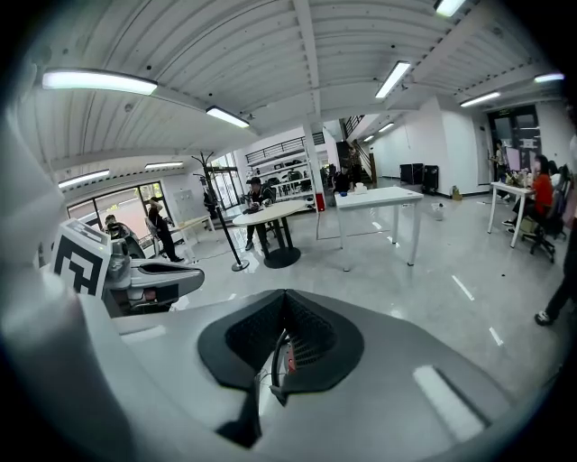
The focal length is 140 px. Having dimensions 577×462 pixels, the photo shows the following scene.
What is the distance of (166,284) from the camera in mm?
116

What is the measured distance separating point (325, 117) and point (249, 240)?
3.651 m

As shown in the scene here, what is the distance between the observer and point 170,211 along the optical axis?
4.304 m

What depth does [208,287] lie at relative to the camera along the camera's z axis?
158.5cm

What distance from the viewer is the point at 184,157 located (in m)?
3.539

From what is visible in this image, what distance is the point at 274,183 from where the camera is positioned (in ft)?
12.349

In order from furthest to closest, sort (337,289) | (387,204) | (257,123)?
1. (257,123)
2. (337,289)
3. (387,204)

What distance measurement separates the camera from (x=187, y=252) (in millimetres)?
3122

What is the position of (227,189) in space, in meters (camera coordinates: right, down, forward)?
(-2.432, -1.634, 5.274)

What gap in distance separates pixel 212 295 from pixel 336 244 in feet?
5.742

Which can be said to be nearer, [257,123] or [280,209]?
[280,209]

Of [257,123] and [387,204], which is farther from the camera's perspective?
[257,123]

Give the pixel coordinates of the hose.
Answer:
(275,358)

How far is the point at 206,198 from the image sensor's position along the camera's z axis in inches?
196.51

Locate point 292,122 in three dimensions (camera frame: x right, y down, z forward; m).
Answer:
(0.170, -2.959, 3.199)

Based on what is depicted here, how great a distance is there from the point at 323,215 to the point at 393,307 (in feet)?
8.650

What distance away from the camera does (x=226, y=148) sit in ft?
13.283

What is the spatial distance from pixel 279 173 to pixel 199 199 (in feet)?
11.941
